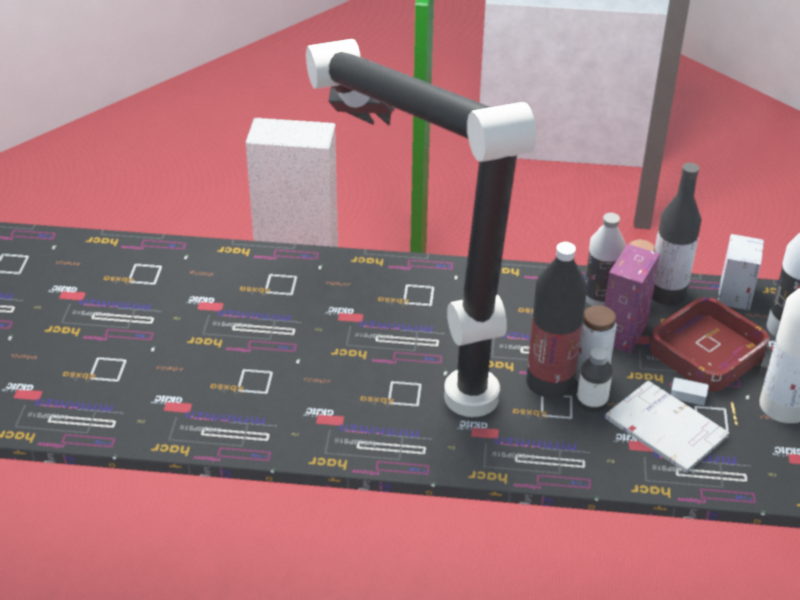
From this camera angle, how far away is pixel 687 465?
88.05 inches

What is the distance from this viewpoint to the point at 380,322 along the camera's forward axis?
2517 mm

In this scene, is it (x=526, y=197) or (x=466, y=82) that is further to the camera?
(x=466, y=82)

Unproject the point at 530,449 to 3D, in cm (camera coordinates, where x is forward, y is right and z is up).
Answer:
(227.4, 22.5, -25.8)

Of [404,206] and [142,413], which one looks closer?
[142,413]

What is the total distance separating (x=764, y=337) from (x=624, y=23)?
6.552ft

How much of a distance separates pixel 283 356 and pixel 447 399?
0.33 m

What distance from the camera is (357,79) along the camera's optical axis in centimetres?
219.3

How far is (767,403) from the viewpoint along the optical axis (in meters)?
2.33

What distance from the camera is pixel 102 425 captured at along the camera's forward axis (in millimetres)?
2306

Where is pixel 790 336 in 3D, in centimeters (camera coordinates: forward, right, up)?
(221.5, 65.7, -6.1)

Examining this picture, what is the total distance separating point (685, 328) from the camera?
8.231ft

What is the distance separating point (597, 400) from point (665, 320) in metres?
0.25

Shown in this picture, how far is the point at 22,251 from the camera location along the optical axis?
266.6cm

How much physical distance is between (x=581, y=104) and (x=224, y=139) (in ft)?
4.12

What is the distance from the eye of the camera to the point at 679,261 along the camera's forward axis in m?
2.49

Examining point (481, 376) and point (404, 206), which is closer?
point (481, 376)
